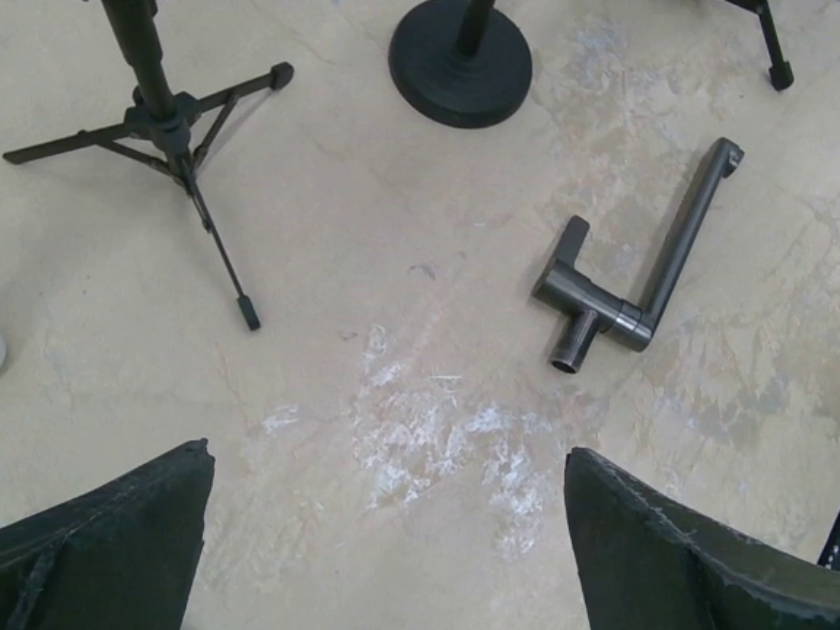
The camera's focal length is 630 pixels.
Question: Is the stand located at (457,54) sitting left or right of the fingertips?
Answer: right

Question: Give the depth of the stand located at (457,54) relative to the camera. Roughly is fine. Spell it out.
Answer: forty-six centimetres

